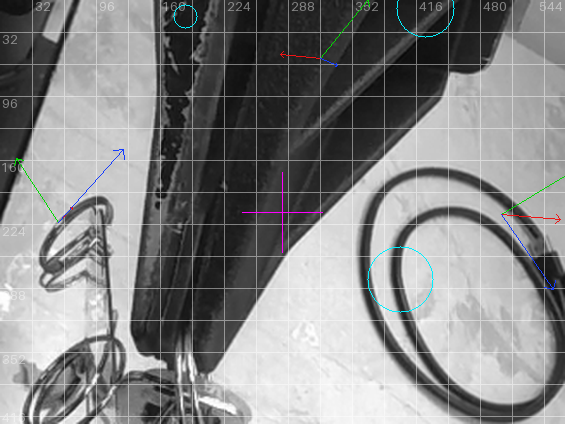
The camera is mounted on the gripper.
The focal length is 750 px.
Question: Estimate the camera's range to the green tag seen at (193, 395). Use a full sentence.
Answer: The green tag seen at (193, 395) is at a depth of 4.8 inches.

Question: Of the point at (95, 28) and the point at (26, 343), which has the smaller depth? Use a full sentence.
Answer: Of the point at (95, 28) and the point at (26, 343), the shallower in depth is the point at (26, 343).

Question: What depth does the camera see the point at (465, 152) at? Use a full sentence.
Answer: From the viewpoint of this photo, the point at (465, 152) is 22.8 inches away.

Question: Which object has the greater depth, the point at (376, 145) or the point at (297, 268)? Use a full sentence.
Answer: Of the point at (376, 145) and the point at (297, 268), the more distant from the viewpoint is the point at (297, 268).

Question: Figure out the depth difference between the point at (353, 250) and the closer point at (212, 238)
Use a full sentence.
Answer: The depth gap between the point at (212, 238) and the farther point at (353, 250) is 14.1 inches.

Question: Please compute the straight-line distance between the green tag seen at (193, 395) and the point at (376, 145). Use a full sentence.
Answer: The green tag seen at (193, 395) and the point at (376, 145) are 2.4 inches apart.

